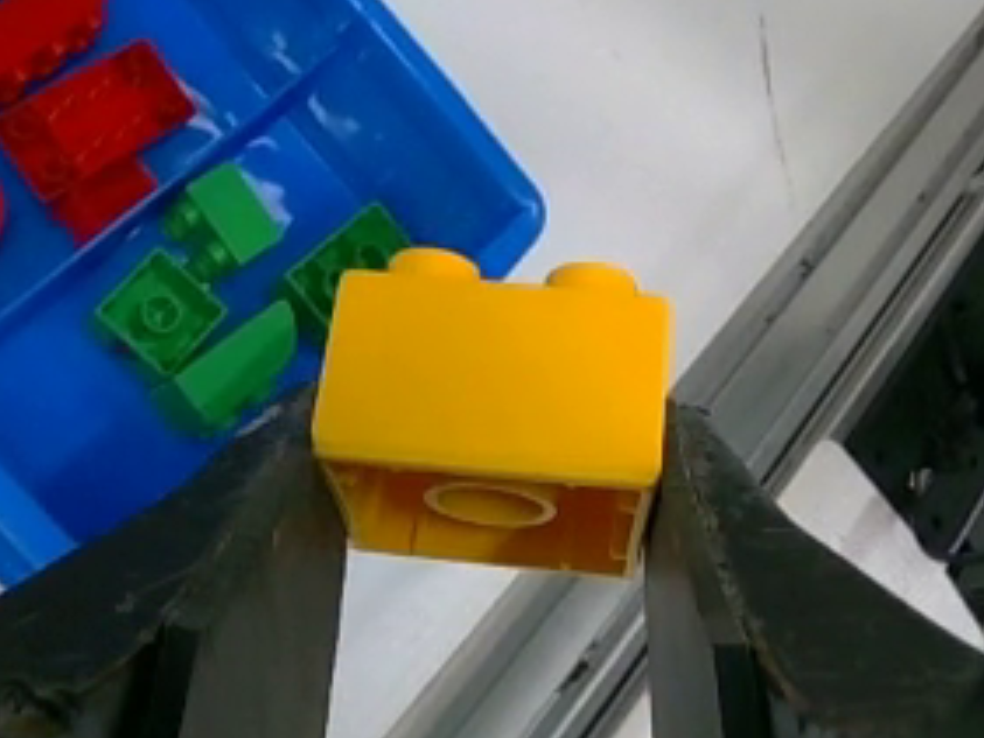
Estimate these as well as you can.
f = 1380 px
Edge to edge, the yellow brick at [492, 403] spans 3.1 centimeters.
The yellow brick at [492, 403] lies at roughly 12.4 centimeters from the camera.
